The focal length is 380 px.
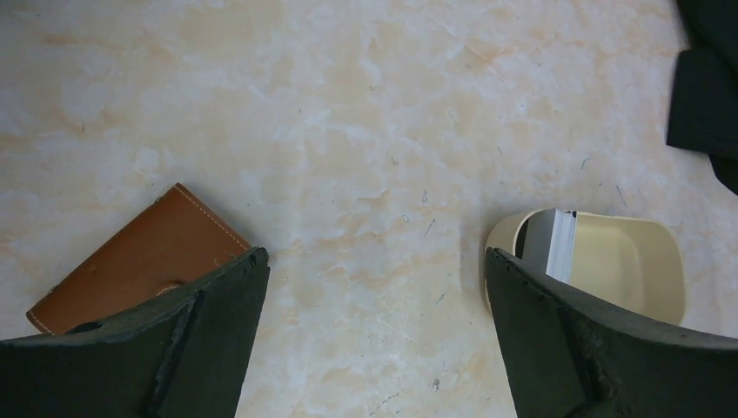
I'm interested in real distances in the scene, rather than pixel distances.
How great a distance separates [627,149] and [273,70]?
0.368 m

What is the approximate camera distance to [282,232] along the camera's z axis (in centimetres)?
26.5

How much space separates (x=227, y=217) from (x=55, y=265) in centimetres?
9.9

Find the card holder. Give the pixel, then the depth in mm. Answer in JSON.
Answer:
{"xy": [144, 256], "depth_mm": 217}

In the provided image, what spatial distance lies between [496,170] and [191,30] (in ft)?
0.874

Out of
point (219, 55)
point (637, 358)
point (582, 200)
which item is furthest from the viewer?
point (582, 200)

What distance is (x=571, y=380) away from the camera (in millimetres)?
83

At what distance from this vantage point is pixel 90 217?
8.96 inches

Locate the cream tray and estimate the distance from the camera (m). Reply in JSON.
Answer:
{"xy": [640, 261], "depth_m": 0.365}

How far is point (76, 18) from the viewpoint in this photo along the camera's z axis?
243 mm

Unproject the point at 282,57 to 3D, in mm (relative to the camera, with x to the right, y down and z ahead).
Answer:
(-71, -115, 286)

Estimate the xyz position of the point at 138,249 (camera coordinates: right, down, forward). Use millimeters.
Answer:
(-138, 24, 217)

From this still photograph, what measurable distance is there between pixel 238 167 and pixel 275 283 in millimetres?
84

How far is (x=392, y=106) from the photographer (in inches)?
12.24

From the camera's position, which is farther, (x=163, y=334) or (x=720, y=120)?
(x=720, y=120)

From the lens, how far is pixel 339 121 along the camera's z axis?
293 millimetres

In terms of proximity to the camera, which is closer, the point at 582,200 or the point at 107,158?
the point at 107,158

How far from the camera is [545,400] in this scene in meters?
0.097

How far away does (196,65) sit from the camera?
10.37 inches
